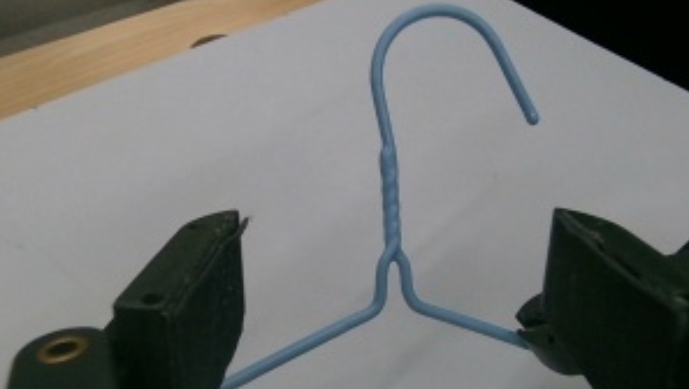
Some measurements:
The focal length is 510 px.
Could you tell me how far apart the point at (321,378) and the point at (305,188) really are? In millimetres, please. approximately 111 mm
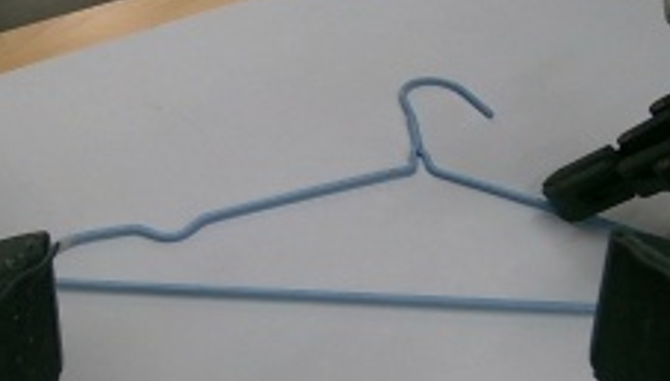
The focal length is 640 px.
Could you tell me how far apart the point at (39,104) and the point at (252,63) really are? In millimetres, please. approximately 147 mm
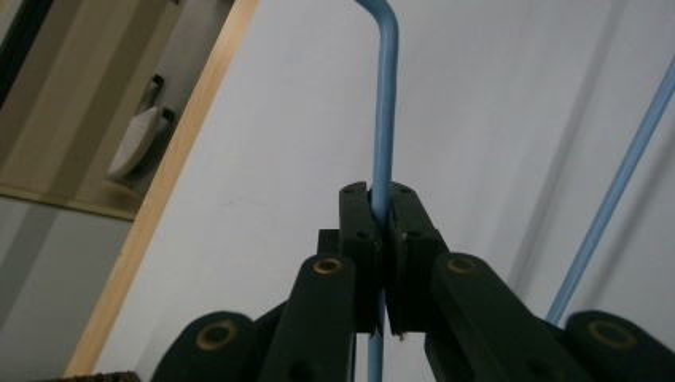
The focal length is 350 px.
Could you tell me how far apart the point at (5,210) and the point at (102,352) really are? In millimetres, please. approximately 995 mm
